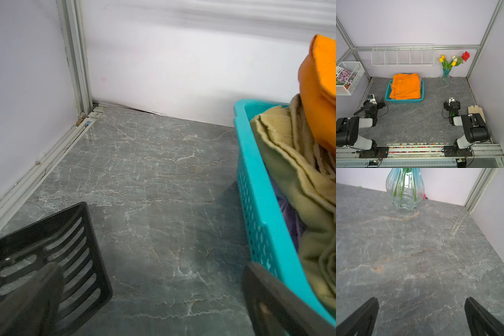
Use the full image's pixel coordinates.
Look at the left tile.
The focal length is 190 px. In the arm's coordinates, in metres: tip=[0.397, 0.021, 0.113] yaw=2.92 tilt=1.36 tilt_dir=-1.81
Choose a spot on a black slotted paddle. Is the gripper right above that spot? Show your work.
Black slotted paddle: pixel (41, 253)
Spot straight below the gripper: (140, 329)
Error right in the picture ≈ -0.104 m
Error up in the picture ≈ 0.057 m
Picture right, in the arm's axes = (cos(yaw), sin(yaw)) = (cos(2.92), sin(2.92)) = (-0.976, 0.220)
Picture up, in the arm's axes = (-sin(yaw), cos(yaw)) = (-0.220, -0.976)
Move = error right * picture right + error up * picture up = -0.104 * (-0.976, 0.220) + 0.057 * (-0.220, -0.976) = (0.089, -0.079) m
Target = tip + move = (0.397, 0.021) + (0.089, -0.079) = (0.486, -0.058) m
Length of the move = sqrt(0.089^2 + (-0.079)^2) = 0.119 m
Lined up (within 0.02 m)? 0.119 >= 0.02, so no
